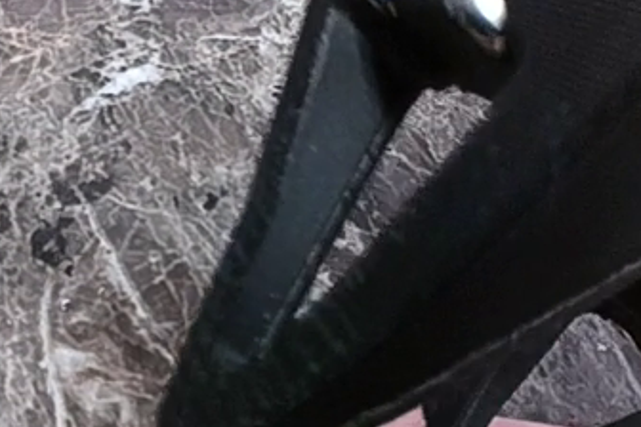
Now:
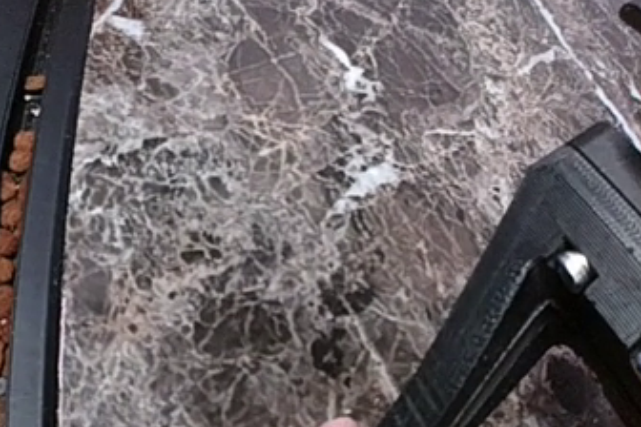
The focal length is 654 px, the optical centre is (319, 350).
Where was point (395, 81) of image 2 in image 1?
out of view
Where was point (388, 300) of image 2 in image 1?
[128, 189]
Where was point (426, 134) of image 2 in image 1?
[202, 39]
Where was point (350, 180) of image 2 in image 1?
[105, 79]
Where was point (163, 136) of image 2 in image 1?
out of view
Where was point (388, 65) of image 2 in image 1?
out of view
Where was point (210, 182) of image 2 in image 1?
out of view
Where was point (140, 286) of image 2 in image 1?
out of view
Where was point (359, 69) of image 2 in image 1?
out of view
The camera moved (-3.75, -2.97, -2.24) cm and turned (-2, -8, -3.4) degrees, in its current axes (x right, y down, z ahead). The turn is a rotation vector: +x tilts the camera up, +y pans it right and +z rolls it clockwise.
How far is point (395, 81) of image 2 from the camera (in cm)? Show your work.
Same point in image 1: out of view, so can't triangulate
Estimated depth ≈ 20.2 cm
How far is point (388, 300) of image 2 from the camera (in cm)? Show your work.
Same point in image 1: (128, 189)
Lens distortion: too large to triangulate
Estimated depth ≈ 16.2 cm
